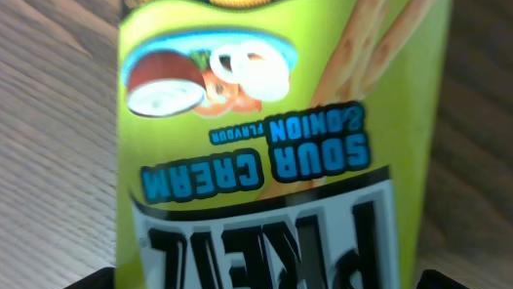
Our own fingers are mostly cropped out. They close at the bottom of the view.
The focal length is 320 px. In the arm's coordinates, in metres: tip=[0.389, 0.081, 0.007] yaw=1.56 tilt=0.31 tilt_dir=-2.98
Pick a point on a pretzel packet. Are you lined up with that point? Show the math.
Pretzel packet: pixel (278, 90)
Where the gripper would land: (263, 286)
Gap right in the picture ≈ 0.003 m
Gap up in the picture ≈ 0.055 m
Picture right, in the arm's axes = (cos(yaw), sin(yaw)) = (cos(1.56), sin(1.56)) = (0.011, 1.000)
Picture up, in the arm's axes = (-sin(yaw), cos(yaw)) = (-1.000, 0.011)
Move = gap right × picture right + gap up × picture up = 0.003 × (0.011, 1.000) + 0.055 × (-1.000, 0.011) = (-0.055, 0.004) m
Goal = tip + move = (0.389, 0.081) + (-0.055, 0.004) = (0.334, 0.085) m
Length of the move = √((-0.055)² + 0.004²) = 0.055 m
Lined up (within 0.02 m)? 0.055 ≥ 0.02, so no
